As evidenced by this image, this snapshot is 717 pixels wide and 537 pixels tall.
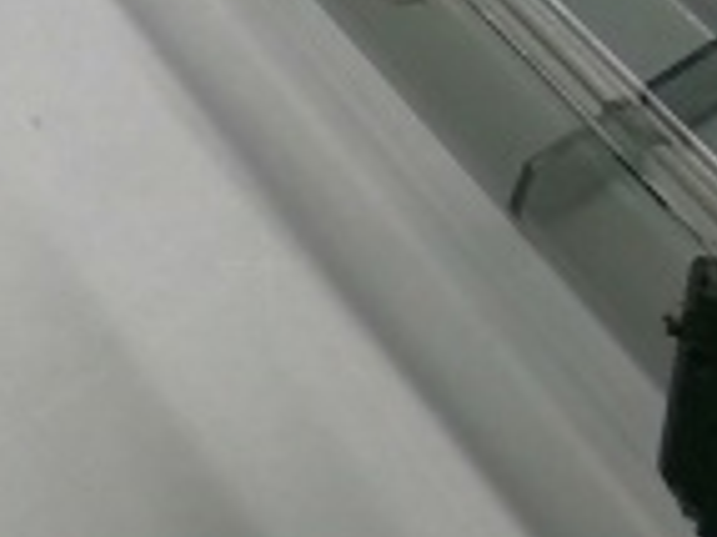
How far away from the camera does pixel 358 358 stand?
0.518ft

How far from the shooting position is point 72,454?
0.493 feet

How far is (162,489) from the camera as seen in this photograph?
0.489ft

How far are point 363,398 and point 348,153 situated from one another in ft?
0.129

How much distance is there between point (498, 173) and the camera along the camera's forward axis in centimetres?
17.0

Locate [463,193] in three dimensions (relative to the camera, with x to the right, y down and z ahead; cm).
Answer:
(1.5, -1.1, 16.9)

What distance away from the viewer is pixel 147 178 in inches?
6.61

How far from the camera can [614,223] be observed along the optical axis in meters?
0.167

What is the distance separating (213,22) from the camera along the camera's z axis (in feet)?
0.591

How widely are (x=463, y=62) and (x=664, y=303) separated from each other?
0.156ft

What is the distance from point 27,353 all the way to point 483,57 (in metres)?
0.085

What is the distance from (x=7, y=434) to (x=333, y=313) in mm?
50

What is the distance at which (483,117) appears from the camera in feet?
0.569

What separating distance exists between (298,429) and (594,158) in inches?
2.38

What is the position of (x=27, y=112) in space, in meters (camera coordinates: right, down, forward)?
(-0.054, -0.026, 0.172)

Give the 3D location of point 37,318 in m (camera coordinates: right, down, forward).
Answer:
(-0.048, 0.008, 0.158)

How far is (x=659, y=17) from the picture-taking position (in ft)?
0.594
